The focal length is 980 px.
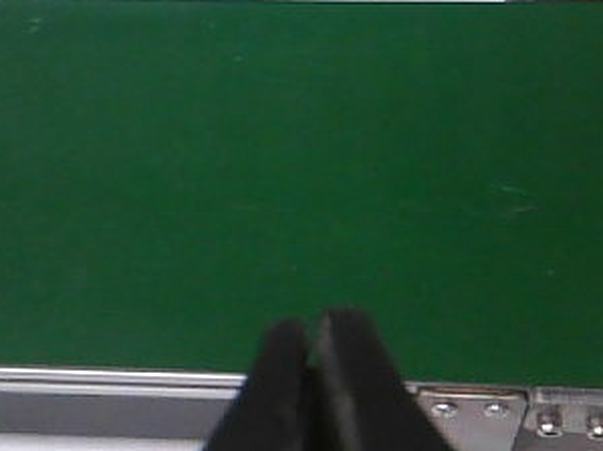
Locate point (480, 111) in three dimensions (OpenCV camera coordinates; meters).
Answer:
(0.062, -0.039, 0.340)

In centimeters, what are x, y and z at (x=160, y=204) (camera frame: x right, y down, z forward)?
(-4.7, -0.7, 33.3)

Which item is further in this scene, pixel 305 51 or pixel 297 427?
pixel 305 51

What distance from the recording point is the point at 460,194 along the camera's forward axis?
1.072 ft

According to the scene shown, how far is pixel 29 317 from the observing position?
1.046 feet

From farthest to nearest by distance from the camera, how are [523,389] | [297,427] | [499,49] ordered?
[499,49] > [523,389] > [297,427]

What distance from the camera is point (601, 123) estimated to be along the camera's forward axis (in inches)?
13.14

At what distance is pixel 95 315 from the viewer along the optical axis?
318 mm

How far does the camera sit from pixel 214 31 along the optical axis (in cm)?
36.3

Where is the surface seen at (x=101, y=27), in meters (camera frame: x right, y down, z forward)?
(-0.075, -0.074, 0.367)

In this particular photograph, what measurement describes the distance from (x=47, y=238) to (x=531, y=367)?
0.160 m

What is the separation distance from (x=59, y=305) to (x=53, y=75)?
90mm

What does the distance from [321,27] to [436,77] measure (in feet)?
0.155

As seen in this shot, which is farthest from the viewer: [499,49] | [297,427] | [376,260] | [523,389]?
[499,49]

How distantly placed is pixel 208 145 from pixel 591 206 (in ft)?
0.427

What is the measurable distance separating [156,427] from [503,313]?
0.129 m

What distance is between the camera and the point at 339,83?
0.349 m

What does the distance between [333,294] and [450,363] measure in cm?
4.2

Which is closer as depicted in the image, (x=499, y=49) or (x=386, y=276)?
(x=386, y=276)

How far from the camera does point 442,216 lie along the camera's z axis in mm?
324

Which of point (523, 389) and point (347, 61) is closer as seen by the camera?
point (523, 389)

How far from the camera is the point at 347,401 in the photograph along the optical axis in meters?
0.093

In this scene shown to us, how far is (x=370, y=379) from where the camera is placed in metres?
0.097
